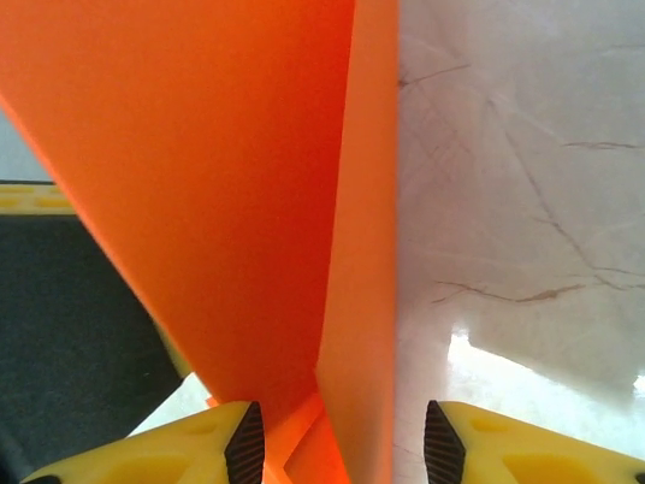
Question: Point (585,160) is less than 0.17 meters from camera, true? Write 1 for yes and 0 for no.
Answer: 1

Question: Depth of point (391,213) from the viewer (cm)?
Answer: It's roughly 10.5 centimeters from the lens.

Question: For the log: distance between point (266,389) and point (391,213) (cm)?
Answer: 4.5 centimeters

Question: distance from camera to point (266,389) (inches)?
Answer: 3.6 inches.

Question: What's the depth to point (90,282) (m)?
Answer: Estimated at 0.084 meters.

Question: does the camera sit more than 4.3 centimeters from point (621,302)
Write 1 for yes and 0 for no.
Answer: 1

